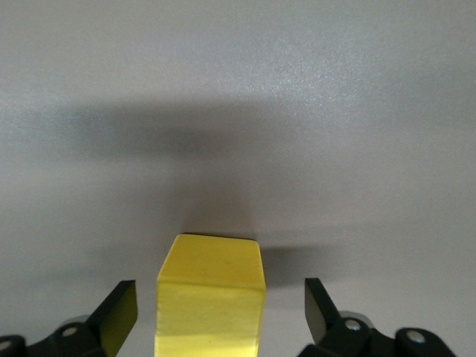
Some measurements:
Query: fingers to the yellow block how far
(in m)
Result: 0.037 m in a straight line.
